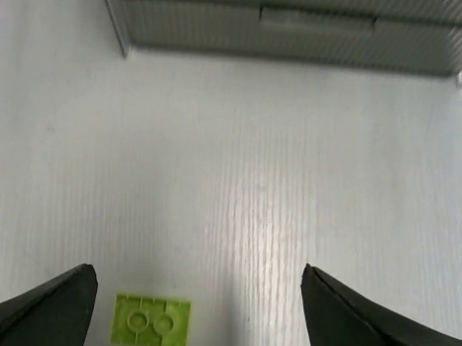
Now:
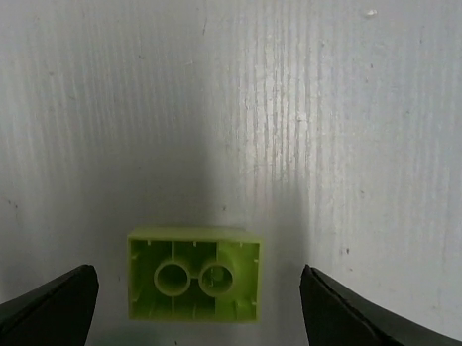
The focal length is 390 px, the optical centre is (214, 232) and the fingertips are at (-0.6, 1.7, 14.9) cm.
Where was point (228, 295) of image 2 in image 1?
[170, 335]
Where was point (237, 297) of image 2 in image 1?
[175, 337]
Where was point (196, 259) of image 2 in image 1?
[153, 312]
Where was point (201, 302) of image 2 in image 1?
[153, 338]
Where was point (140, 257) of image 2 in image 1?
[120, 306]
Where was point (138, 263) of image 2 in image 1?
[119, 309]
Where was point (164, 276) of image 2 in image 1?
[133, 319]
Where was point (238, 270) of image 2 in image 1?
[177, 320]
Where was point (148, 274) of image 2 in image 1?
[124, 317]
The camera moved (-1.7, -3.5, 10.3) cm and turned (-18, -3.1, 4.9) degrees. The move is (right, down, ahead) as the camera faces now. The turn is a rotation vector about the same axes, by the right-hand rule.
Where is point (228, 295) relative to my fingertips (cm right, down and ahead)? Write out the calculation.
Same point in image 1: (170, 335)
Lens distortion: small
With the camera's turn undone = (170, 335) rotated by (18, 3.1, -4.9) degrees = (196, 212)
Shift in y = 212 - 295 = -83 px
Pixels from centre = 212 - 232 = -20 px
Depth = (focal length × move down - pixels from centre × move ahead) / shift = (390 × (-3.5) - (-20) × 10.3) / (-83) = (-1365 - (-206)) / (-83) = -1159 / (-83) = 14.0 cm
Right of the camera = (x - centre x) × depth / focal length = (228 - 214) × 14.0 / 390 = 0.5 cm
Down from the camera = (y - centre y) × depth / focal length = (295 - 232) × 14.0 / 390 = 2.3 cm
Offset = (right, down, depth) - fingertips = (0.5, 2.3, 14.0) - (-0.6, 1.7, 14.9) = (1.1, 0.6, -0.9) cm
Between the fingers? yes
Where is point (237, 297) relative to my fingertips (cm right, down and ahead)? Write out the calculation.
Same point in image 1: (175, 337)
Lens distortion: small
With the camera's turn undone = (175, 337) rotated by (18, 3.1, -4.9) degrees = (201, 214)
Shift in y = 214 - 297 = -83 px
Pixels from centre = 214 - 232 = -18 px
Depth = (focal length × move down - pixels from centre × move ahead) / shift = (390 × (-3.5) - (-18) × 10.3) / (-83) = (-1365 - (-185.4)) / (-83) = -1179.6 / (-83) = 14.2 cm
Right of the camera = (x - centre x) × depth / focal length = (237 - 214) × 14.2 / 390 = 0.8 cm
Down from the camera = (y - centre y) × depth / focal length = (297 - 232) × 14.2 / 390 = 2.4 cm
Offset = (right, down, depth) - fingertips = (0.8, 2.4, 14.2) - (-0.6, 1.7, 14.9) = (1.4, 0.7, -0.7) cm
Between the fingers? yes
